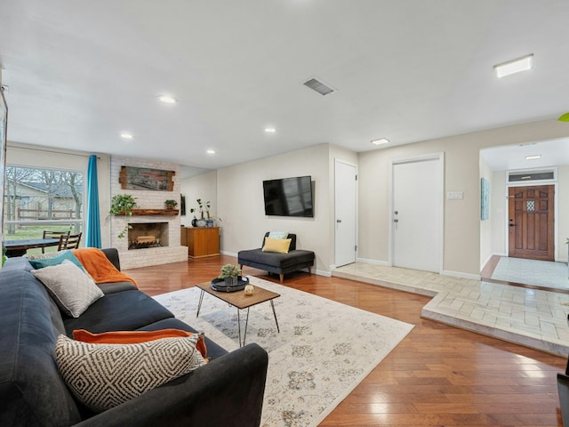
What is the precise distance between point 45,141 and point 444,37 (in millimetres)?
6123

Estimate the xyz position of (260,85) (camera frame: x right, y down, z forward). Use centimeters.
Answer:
(-24, -131, 253)

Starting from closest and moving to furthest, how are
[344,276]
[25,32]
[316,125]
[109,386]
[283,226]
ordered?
[109,386] < [25,32] < [316,125] < [344,276] < [283,226]

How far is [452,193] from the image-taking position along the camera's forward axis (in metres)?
4.18

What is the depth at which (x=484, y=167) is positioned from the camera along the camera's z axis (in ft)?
16.9

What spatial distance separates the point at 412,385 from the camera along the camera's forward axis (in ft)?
5.88

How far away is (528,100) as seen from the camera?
2820 mm

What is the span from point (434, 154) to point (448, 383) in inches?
147

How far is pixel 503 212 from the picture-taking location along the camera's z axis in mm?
6484

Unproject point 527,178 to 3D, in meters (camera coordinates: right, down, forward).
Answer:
(6.13, -0.89, 6.24)

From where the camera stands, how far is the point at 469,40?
184cm

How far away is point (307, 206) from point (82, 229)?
4.84 m

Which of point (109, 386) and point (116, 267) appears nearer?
point (109, 386)

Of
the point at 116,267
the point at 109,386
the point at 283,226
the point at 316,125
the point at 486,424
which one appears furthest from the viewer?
the point at 283,226

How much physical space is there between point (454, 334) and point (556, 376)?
80 cm

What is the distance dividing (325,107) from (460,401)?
299 cm

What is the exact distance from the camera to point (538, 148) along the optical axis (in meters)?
4.33

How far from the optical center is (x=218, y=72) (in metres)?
2.30

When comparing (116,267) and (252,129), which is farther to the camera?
(252,129)

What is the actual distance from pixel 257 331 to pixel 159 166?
533cm

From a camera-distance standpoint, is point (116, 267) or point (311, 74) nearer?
point (311, 74)

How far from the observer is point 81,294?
201 centimetres

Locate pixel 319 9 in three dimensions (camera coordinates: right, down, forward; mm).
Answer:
(224, -1299, 1575)
